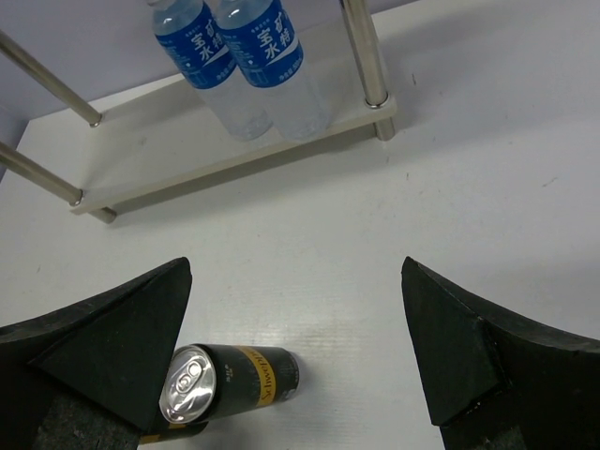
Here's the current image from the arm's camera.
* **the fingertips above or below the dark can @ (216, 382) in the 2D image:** above
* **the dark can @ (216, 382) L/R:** left
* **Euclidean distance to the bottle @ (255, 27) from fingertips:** 251 millimetres
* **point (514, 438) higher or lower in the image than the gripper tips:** lower
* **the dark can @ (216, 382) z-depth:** 266 millimetres
